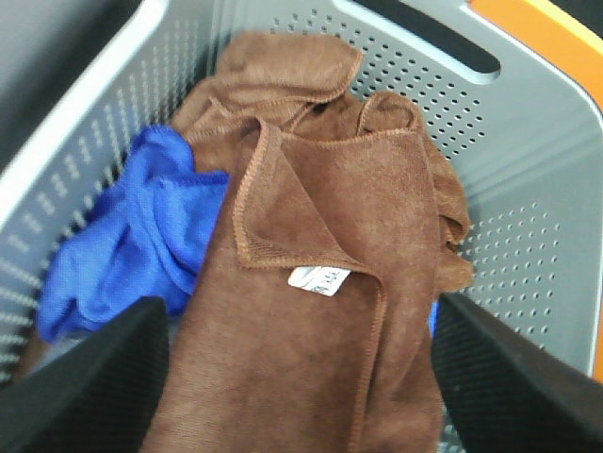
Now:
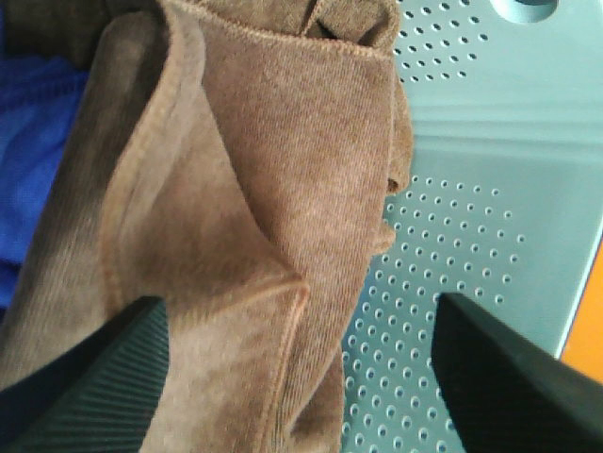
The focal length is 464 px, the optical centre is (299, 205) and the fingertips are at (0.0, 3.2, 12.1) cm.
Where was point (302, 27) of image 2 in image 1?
[356, 134]
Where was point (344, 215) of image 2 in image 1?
[408, 240]
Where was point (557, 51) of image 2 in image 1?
[522, 90]
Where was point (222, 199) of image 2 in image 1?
[310, 223]
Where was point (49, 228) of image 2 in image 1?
[214, 238]
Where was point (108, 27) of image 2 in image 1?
[239, 145]
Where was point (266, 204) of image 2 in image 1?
[351, 243]
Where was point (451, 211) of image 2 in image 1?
[510, 233]
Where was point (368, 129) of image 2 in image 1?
[411, 178]
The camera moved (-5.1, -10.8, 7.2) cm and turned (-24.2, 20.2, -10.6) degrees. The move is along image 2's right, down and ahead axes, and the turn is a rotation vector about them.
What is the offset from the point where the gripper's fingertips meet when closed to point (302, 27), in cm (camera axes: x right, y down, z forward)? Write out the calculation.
Same point in image 1: (356, 134)
Lens distortion: small
With the camera's turn undone = (356, 134) rotated by (24.2, -20.2, 10.6) degrees = (220, -101)
Disparity in y = -101 − 27 = -128 px
Pixels from centre = -101 − 205 = -306 px
Depth = (focal length × move down − pixels from centre × move ahead) ÷ disparity = (464 × (-10.8) − (-306) × 7.2) ÷ (-128) = (-5011.2 − (-2203.2)) ÷ (-128) = -2808 ÷ (-128) = 21.9 cm
Right of the camera = (x − centre x) × depth ÷ focal length = (302 − 299) × 21.9 ÷ 464 = 0.1 cm
Down from the camera = (y − centre y) × depth ÷ focal length = (27 − 205) × 21.9 ÷ 464 = -8.4 cm
From the fingertips = (right, down, depth) − fingertips = (0.1, -8.4, 21.9) − (0.0, 3.2, 12.1) = (0.1, -11.6, 9.8) cm
Between the fingers? no
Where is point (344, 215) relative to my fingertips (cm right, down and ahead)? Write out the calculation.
Same point in image 1: (408, 240)
Lens distortion: small
With the camera's turn undone = (408, 240) rotated by (24.2, -20.2, 10.6) degrees = (253, 42)
Disparity in y = 42 − 215 = -173 px
Pixels from centre = 42 − 205 = -163 px
Depth = (focal length × move down − pixels from centre × move ahead) ÷ disparity = (464 × (-10.8) − (-163) × 7.2) ÷ (-173) = (-5011.2 − (-1173.6)) ÷ (-173) = -3837.6 ÷ (-173) = 22.2 cm
Right of the camera = (x − centre x) × depth ÷ focal length = (344 − 299) × 22.2 ÷ 464 = 2.2 cm
Down from the camera = (y − centre y) × depth ÷ focal length = (215 − 205) × 22.2 ÷ 464 = 0.5 cm
From the fingertips = (right, down, depth) − fingertips = (2.2, 0.5, 22.2) − (0.0, 3.2, 12.1) = (2.2, -2.7, 10.1) cm
Between the fingers? no
